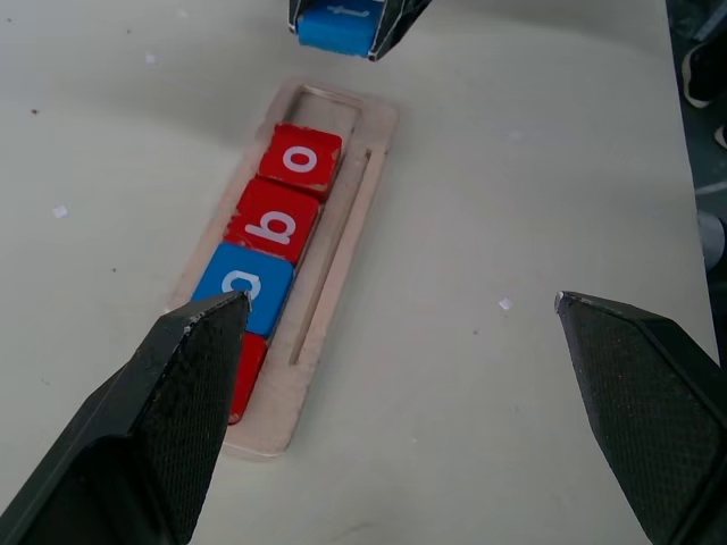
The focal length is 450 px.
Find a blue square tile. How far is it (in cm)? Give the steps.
Pixel: (340, 26)
Opposite edges: (299, 19), (375, 29)
Size in the image = √((375 − 299)² + (29 − 19)²) = 77 px
True size ≈ 3.0 cm
Depth = focal length × true size / size in the image = 450 × 3.0 / 77 = 17.5 cm
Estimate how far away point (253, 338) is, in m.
0.162
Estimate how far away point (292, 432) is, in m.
0.154
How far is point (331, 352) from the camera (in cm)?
17.1
